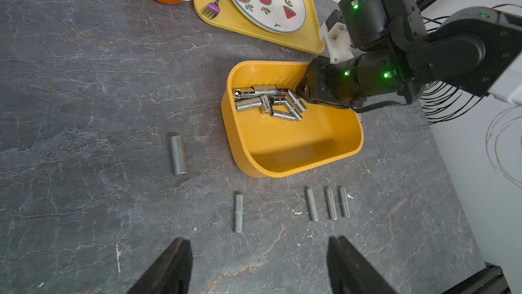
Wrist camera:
I wonder which is closer to the gripper fingertips, the thin socket at pixel (308, 190) or the fork at pixel (211, 11). Tell me briefly.
The thin socket.

To grab the short socket at pixel (244, 105), do I steer left or right? Tell me briefly.
Should be left.

please estimate depth for the short socket at pixel (244, 105)
Tell me briefly.
14.1 in from the camera.

